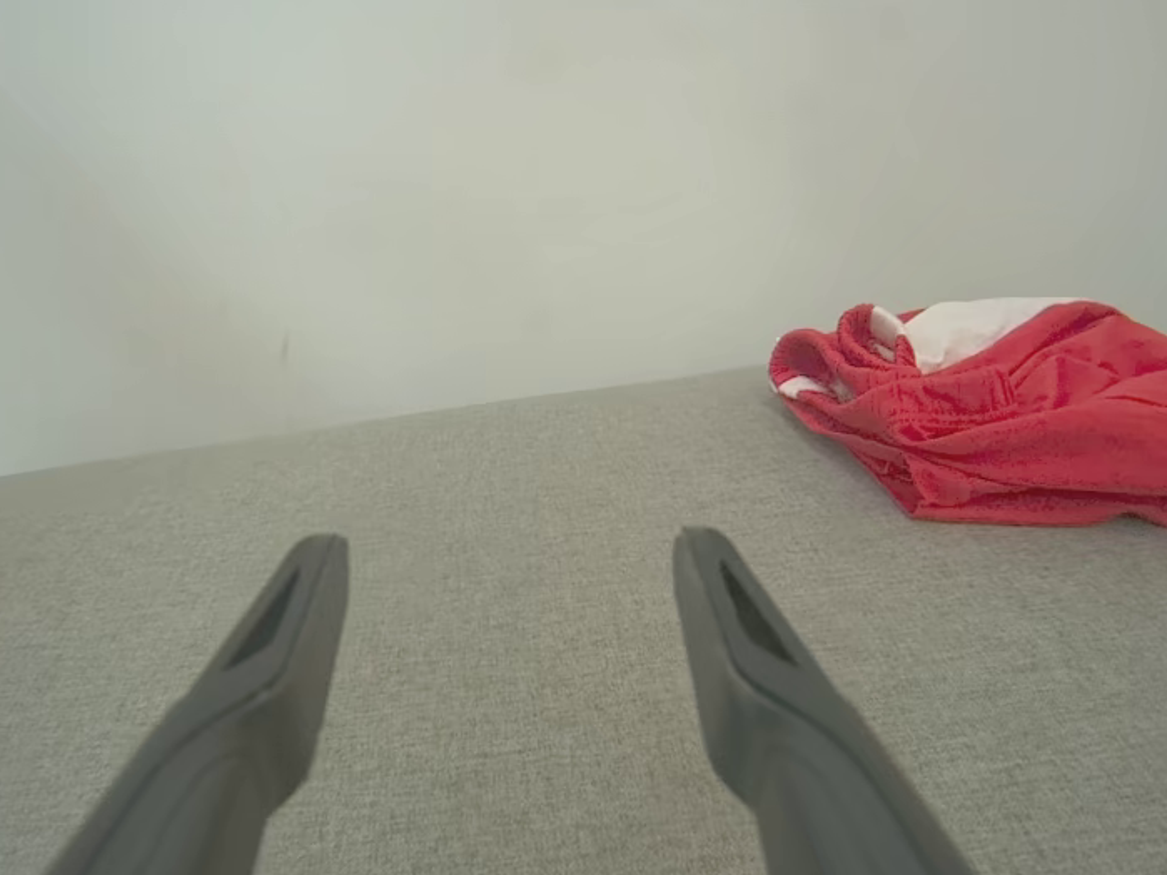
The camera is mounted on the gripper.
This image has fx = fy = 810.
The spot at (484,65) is 130 mm above the tabletop.
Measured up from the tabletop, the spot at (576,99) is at 106 mm.
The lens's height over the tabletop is 166 mm.
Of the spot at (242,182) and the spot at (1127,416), the spot at (1127,416) is lower.
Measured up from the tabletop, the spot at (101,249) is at 52 mm.
